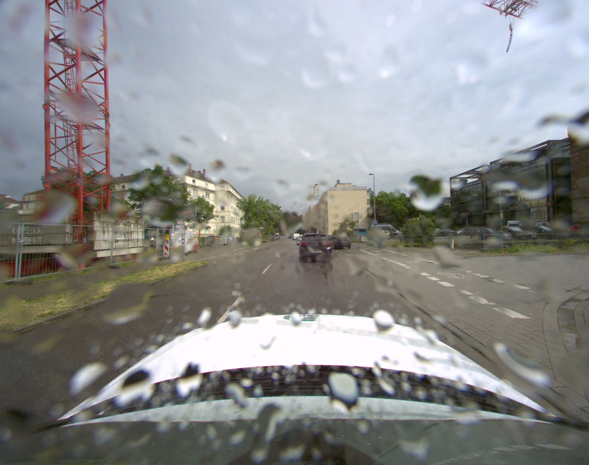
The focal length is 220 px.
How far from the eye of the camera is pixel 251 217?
1948 inches

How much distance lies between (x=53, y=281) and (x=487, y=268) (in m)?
15.4

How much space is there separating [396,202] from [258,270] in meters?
74.7

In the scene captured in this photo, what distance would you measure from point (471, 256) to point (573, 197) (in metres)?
43.8

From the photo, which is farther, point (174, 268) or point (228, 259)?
point (228, 259)

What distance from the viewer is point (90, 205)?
13.4 m

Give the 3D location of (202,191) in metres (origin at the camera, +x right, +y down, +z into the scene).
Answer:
(-24.69, -10.15, 56.43)

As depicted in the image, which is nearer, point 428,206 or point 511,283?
point 511,283

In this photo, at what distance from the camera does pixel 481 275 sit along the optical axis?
7.01 meters

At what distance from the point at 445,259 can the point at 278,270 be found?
8532 millimetres

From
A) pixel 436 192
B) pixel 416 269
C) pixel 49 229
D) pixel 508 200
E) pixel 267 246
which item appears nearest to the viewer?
pixel 416 269

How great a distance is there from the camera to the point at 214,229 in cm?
6047

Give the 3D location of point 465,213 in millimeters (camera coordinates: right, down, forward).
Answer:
(45747, -4678, 60289)

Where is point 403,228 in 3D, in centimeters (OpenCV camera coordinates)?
(1056, -29, 2221)

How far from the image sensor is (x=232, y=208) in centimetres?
6536

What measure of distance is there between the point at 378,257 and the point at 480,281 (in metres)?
6.62

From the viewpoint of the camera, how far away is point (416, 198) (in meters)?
70.1

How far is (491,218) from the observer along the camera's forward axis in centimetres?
5255

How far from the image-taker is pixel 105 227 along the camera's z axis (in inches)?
491

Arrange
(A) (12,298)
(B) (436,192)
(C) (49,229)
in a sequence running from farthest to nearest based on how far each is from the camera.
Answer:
(B) (436,192) > (C) (49,229) > (A) (12,298)

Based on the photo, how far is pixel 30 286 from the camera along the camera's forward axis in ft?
22.5

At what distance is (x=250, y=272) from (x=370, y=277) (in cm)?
462

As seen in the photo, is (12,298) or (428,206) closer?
(12,298)
